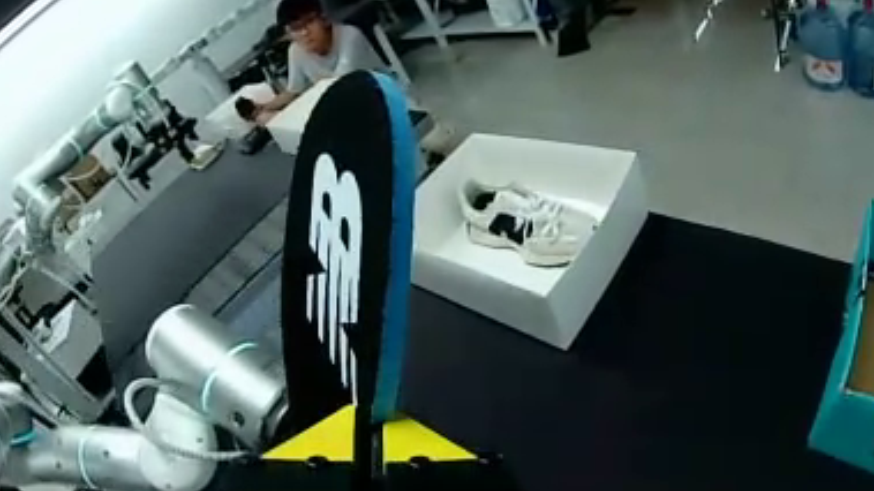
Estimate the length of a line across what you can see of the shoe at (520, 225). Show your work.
Physical size ≈ 10.7 cm
Opposite edges: (512, 247), (533, 191)
Size in pixels = √((533 − 512)² + (247 − 191)²) = 60 px
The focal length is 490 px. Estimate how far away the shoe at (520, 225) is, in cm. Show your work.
Depth = focal length × physical size / size in pixels = 490 × 10.7 / 60 = 87.4 cm
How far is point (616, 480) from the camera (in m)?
0.49
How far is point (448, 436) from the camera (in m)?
0.67
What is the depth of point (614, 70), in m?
2.62
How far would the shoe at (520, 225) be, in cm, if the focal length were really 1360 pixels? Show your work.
Depth = focal length × physical size / size in pixels = 1360 × 10.7 / 60 = 242.5 cm
